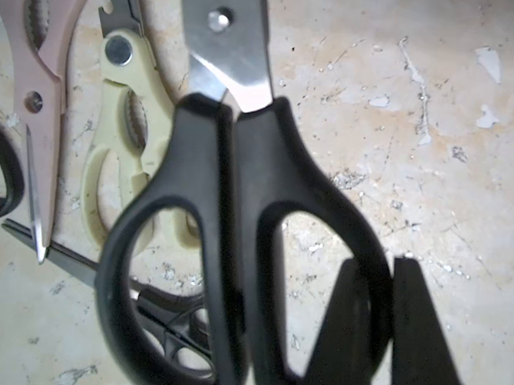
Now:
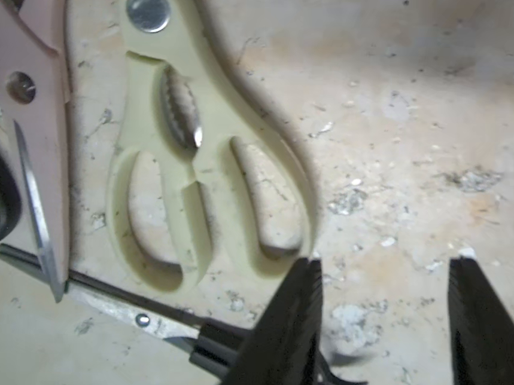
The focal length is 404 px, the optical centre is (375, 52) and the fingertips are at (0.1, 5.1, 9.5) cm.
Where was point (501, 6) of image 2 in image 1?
[358, 52]
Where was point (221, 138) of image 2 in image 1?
[161, 140]
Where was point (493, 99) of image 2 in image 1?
[355, 119]
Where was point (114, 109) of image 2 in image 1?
[94, 119]
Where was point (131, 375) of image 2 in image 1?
[88, 331]
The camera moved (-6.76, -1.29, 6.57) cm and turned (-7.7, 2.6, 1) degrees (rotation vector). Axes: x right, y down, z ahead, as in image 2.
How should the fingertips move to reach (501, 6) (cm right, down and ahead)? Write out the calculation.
Same point in image 1: (358, 52)
Lens distortion: small
Corrected for the turn = (358, 52) rotated by (7.7, -2.6, -1) degrees = (339, -2)
Parallax in x = 339 - 501 = -162 px
Pixels from centre = 339 - 375 = -36 px
Depth = (focal length · move right - pixels from centre · move ahead) / parallax = (404 · (-6.76) - (-36) · 6.57) / (-162) = (-2731.04 - (-236.52)) / (-162) = -2494.52 / (-162) = 15.4 cm
Right of the camera ≈ 4.8 cm
Down from the camera ≈ -1.6 cm
From the fingertips = (right, down, depth) - fingertips = (4.8, -1.6, 15.4) - (0.1, 5.1, 9.5) = (4.7, -6.7, 5.9) cm
Would closing now pinch that exact spot? no
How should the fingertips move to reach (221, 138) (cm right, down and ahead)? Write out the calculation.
Same point in image 1: (161, 140)
Lens distortion: small
Corrected for the turn = (161, 140) rotated by (7.7, -2.6, -1) degrees = (143, 90)
Parallax in x = 143 - 221 = -78 px
Pixels from centre = 143 - 375 = -232 px
Depth = (focal length · move right - pixels from centre · move ahead) / parallax = (404 · (-6.76) - (-232) · 6.57) / (-78) = (-2731.04 - (-1524.24)) / (-78) = -1206.8 / (-78) = 15.5 cm
Right of the camera ≈ -5.9 cm
Down from the camera ≈ 3.1 cm
From the fingertips = (right, down, depth) - fingertips = (-5.9, 3.1, 15.5) - (0.1, 5.1, 9.5) = (-6.0, -2.0, 6.0) cm
Would closing now pinch that exact spot? no
